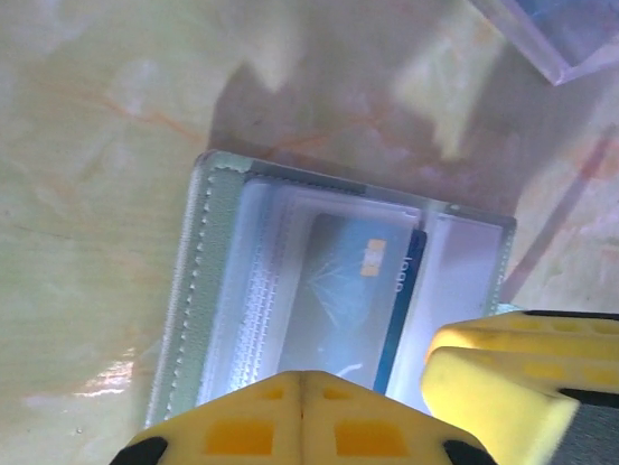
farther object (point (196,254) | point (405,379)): point (405,379)
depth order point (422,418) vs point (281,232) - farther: point (281,232)
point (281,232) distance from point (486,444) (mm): 71
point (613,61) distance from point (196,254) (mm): 197
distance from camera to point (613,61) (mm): 190
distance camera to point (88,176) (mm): 85
